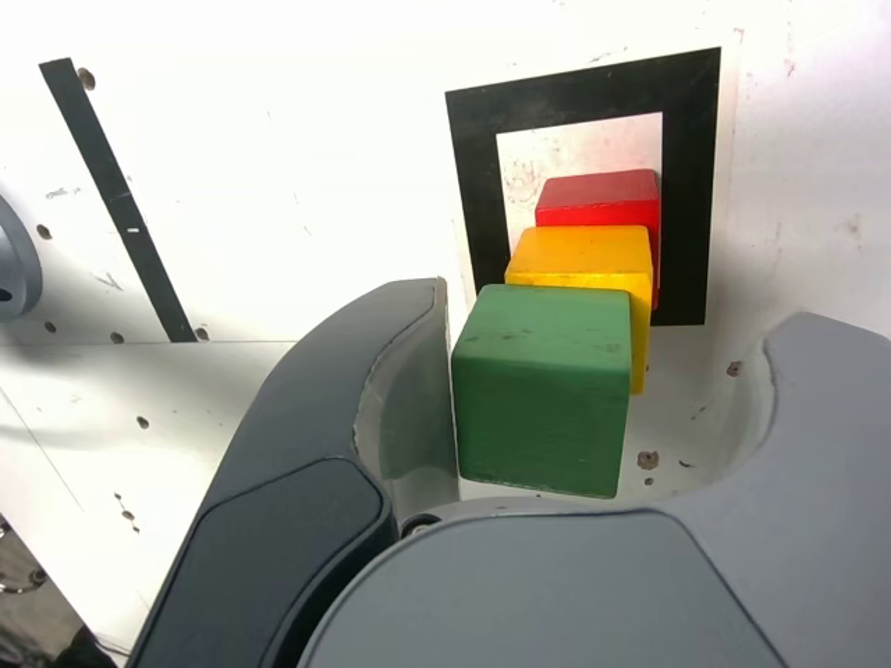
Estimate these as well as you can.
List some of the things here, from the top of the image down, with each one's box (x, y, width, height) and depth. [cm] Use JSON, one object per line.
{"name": "red block", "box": [536, 170, 125, 139], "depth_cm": 17.9}
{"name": "yellow block", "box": [505, 225, 148, 169], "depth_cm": 15.9}
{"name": "green block", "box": [452, 285, 179, 213], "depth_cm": 11.8}

